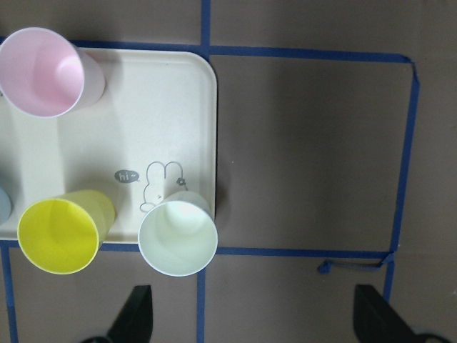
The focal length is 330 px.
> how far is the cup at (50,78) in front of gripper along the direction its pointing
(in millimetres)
Still 200 millimetres.
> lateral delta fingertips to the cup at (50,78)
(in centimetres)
Looks like 20.2 centimetres to the left.
